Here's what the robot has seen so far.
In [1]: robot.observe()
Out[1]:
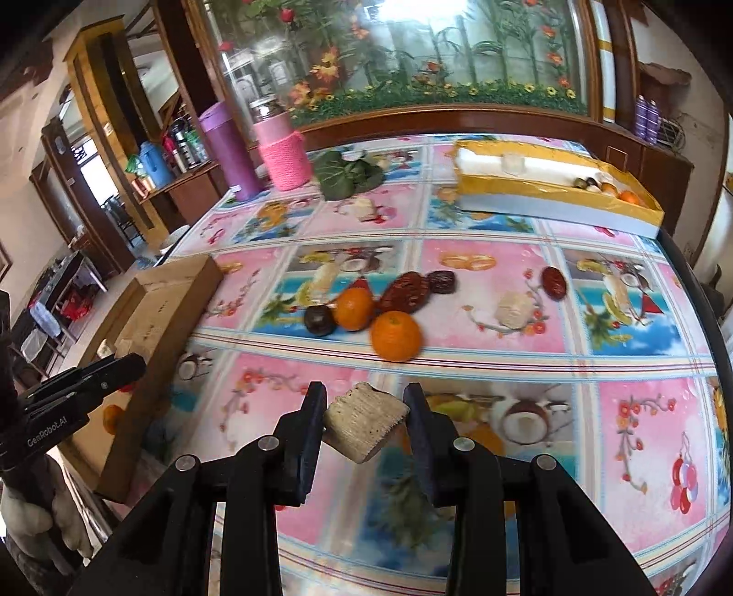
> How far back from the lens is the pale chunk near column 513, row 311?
7.0 inches
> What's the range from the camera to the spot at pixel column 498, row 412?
6.1 inches
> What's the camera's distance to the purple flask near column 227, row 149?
16.9 inches
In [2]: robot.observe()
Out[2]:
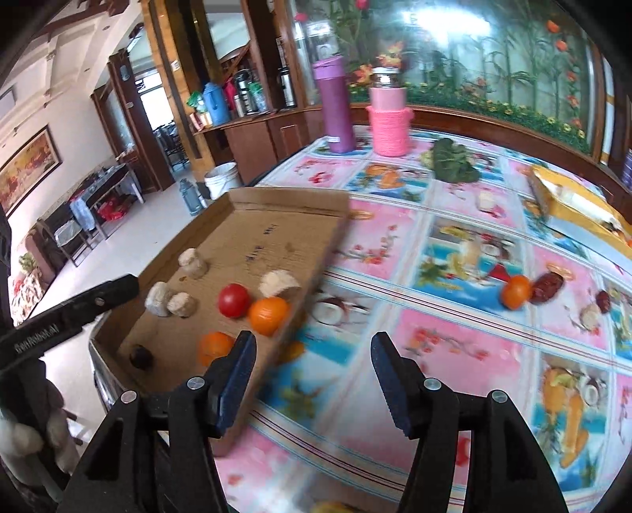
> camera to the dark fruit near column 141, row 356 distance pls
7.3 inches
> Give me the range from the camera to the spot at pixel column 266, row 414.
6.2 inches
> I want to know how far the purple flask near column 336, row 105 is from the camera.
16.2 inches
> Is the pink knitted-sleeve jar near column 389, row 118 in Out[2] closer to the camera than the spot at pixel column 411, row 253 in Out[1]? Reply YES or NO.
NO
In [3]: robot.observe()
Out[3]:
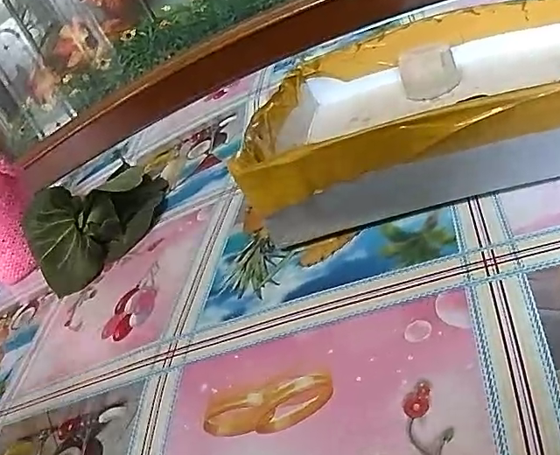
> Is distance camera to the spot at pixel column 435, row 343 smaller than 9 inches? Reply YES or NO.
YES
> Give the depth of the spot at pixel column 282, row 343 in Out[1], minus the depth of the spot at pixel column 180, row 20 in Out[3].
-41.1 inches
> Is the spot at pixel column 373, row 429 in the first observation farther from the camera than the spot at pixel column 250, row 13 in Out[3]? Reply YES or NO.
NO
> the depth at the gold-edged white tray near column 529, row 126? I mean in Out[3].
7.8 inches
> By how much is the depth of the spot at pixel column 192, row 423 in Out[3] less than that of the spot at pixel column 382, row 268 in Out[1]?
2.6 inches
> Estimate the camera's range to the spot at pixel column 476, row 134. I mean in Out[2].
34.0 inches
